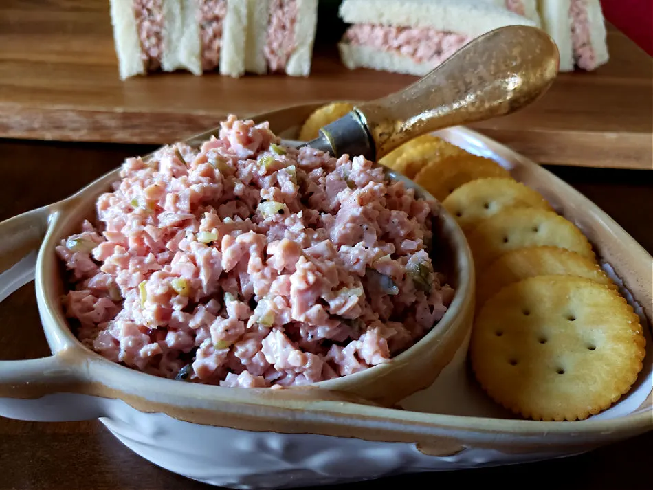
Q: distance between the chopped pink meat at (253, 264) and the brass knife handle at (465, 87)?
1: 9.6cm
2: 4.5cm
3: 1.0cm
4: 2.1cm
1

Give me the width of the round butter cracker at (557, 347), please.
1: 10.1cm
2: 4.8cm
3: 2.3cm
2

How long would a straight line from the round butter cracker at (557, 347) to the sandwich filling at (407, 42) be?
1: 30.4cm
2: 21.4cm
2

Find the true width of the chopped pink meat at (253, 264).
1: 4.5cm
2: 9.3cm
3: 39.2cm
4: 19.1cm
2

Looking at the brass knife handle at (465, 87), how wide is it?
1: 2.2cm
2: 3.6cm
1

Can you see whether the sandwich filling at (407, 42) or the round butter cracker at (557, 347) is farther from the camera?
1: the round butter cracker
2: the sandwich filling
2

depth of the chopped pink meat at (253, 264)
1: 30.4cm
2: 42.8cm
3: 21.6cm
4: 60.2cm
3

